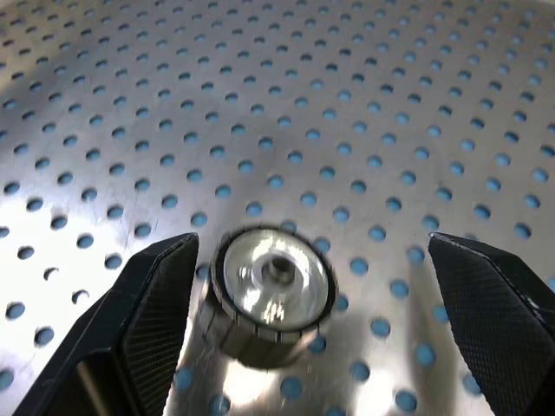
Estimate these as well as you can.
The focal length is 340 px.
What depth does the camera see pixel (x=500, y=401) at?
70 mm

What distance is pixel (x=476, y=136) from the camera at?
164 mm

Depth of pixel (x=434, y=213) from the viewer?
140 mm

